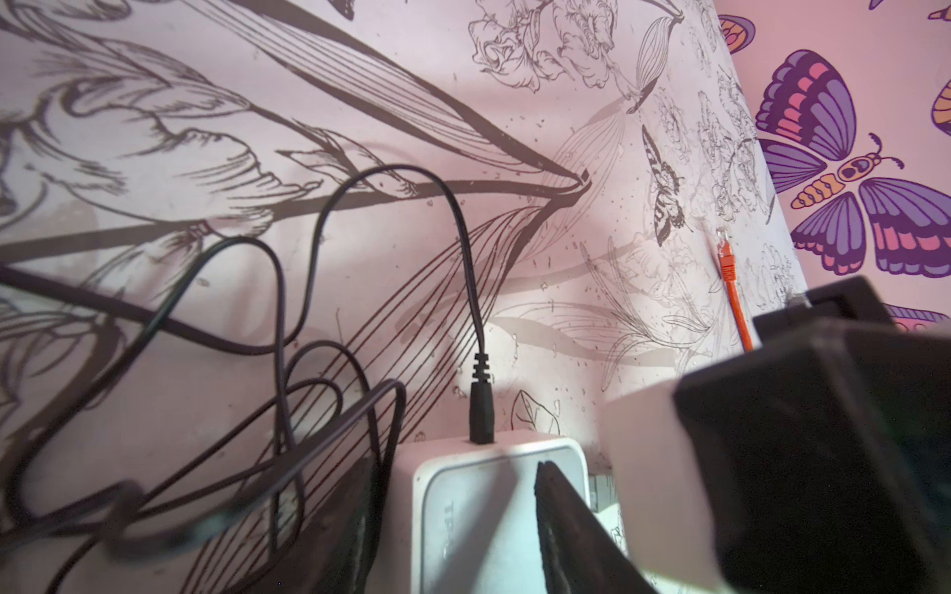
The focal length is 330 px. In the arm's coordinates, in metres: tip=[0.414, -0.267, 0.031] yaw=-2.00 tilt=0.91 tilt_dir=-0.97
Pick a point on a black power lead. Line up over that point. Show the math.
Black power lead: pixel (480, 407)
Where the gripper would land: (453, 483)
Gap right in the picture ≈ 0.014 m
Gap up in the picture ≈ 0.018 m
Picture right, in the arm's axes = (cos(yaw), sin(yaw)) = (cos(-2.00), sin(-2.00)) = (-0.416, -0.909)
Picture up, in the arm's axes = (-sin(yaw), cos(yaw)) = (0.909, -0.416)
Move = gap right × picture right + gap up × picture up = 0.014 × (-0.416, -0.909) + 0.018 × (0.909, -0.416) = (0.011, -0.020) m
New position = tip + move = (0.414, -0.267) + (0.011, -0.020) = (0.425, -0.287) m
Length of the move = √(0.011² + (-0.020)²) = 0.023 m
Lined up before the move (within 0.02 m)? 0.023 ≥ 0.02, so no
